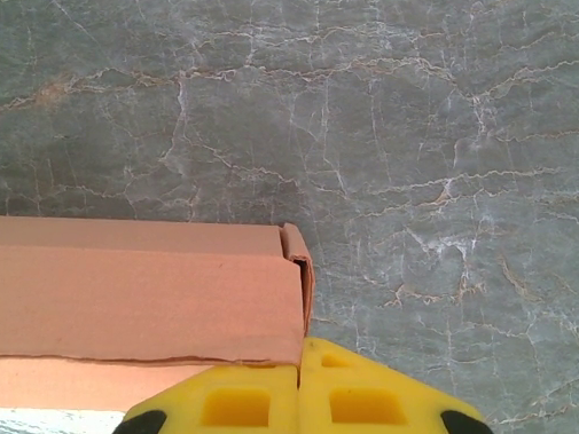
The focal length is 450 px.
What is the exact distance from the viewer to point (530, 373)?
224mm

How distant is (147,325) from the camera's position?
9.6 cm

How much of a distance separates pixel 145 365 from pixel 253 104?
150 millimetres

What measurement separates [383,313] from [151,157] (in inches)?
5.32

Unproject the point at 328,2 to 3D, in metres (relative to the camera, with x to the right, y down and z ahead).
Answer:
(0.019, -0.106, 0.215)

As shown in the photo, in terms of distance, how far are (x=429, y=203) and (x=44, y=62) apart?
198 mm

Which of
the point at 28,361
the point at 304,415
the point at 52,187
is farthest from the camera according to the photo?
the point at 52,187

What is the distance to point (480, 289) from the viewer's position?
222 mm

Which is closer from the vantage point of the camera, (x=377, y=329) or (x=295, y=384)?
(x=295, y=384)

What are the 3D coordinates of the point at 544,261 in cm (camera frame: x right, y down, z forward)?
(12.8, 2.3, 22.3)

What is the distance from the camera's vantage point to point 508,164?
0.22 m

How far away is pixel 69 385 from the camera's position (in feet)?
0.31

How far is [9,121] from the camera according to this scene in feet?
0.70

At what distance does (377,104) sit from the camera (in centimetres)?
21.8

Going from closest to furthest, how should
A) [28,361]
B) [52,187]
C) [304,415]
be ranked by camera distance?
[304,415], [28,361], [52,187]

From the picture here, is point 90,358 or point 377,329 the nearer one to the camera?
point 90,358

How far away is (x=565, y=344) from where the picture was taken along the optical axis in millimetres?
224

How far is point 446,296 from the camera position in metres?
0.22

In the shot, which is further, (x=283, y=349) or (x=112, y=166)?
(x=112, y=166)

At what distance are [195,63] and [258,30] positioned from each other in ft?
0.11

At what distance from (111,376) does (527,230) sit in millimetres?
204

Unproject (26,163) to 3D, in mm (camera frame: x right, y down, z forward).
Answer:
(-125, -26, 213)

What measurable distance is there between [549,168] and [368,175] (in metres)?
0.09
